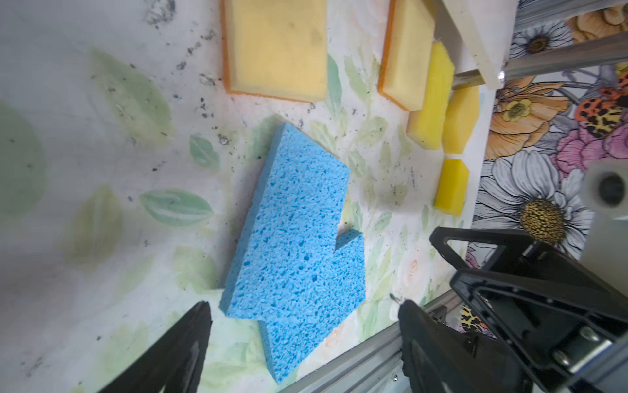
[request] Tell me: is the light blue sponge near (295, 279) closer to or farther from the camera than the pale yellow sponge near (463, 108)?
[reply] closer
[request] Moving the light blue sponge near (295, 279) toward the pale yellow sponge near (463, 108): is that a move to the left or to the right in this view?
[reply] right
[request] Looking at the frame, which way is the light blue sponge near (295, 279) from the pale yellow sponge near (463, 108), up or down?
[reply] down
